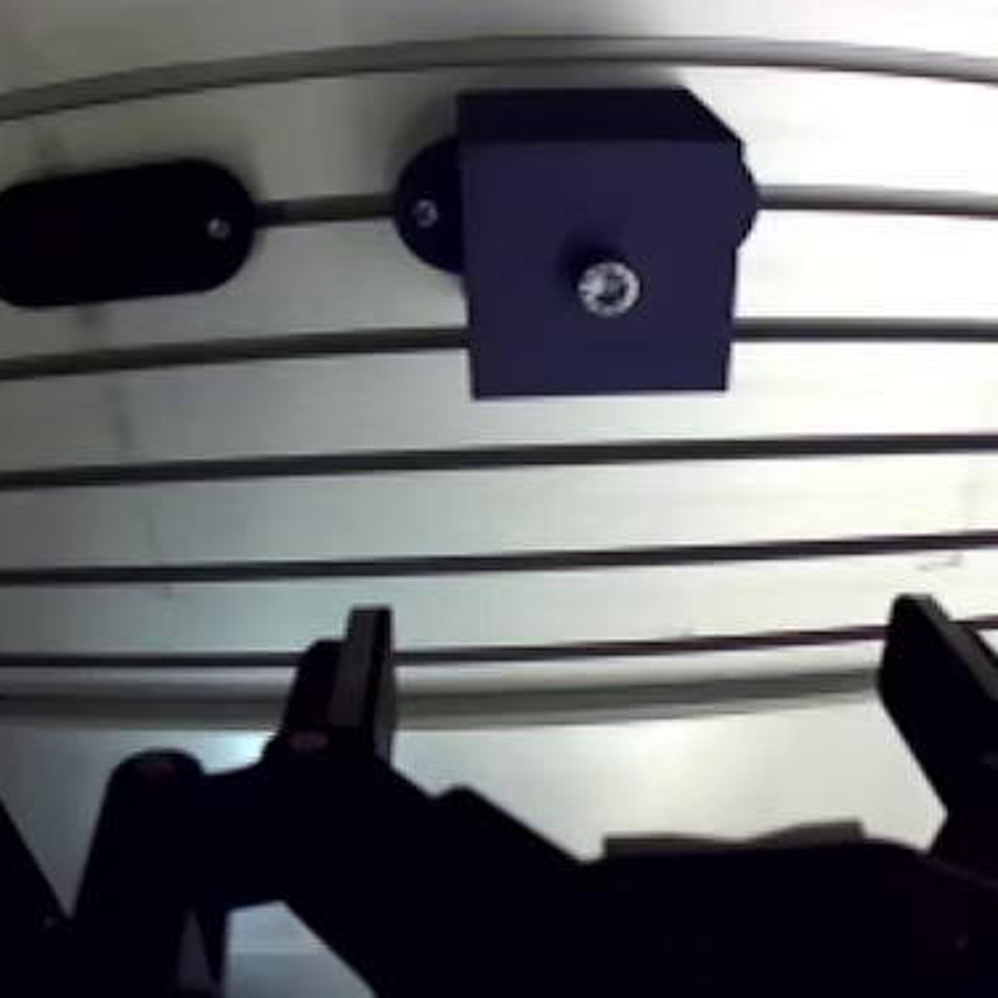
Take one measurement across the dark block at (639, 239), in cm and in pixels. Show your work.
Actual size ≈ 7.7 cm
Endpoints: (461, 246), (747, 236)
Size in the image = sqrt((747 - 461)^2 + (246 - 236)^2) = 286 px
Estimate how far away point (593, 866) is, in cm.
9.6
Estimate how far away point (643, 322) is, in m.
0.274
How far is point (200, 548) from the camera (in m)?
0.407
